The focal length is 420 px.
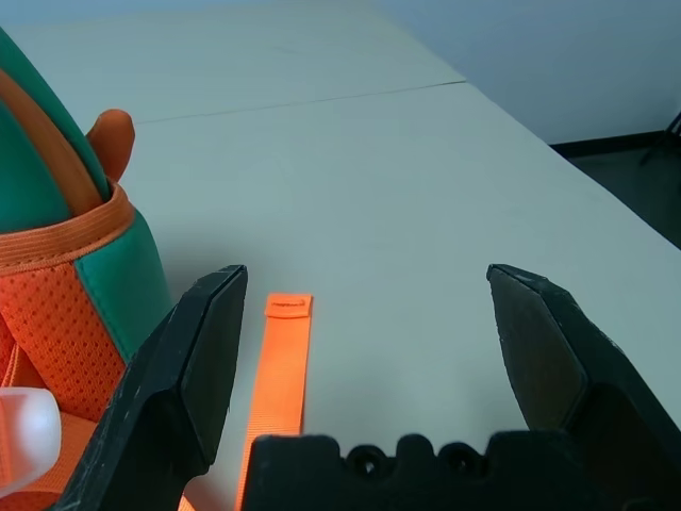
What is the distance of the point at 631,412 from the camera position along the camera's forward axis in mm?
71

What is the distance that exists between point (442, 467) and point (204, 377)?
5.0cm

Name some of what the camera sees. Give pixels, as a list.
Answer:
- loose orange strap (282, 361)

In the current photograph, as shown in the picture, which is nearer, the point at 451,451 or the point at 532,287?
the point at 451,451

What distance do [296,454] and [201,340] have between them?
1.30 inches

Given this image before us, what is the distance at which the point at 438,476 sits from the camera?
0.200 ft

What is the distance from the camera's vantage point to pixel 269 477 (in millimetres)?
62

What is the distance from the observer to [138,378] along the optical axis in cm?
7.6

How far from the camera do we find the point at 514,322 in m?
0.108

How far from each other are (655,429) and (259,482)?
0.063 metres

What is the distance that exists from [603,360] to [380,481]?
0.164 ft

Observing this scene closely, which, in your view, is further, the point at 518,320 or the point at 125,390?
the point at 518,320

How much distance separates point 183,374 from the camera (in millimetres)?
78

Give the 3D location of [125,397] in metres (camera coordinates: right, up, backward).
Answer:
(-0.037, -0.025, -0.073)

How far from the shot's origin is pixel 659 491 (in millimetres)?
65

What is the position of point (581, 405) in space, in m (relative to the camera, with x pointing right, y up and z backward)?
(0.047, -0.028, -0.078)

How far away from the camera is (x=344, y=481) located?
6.1 centimetres
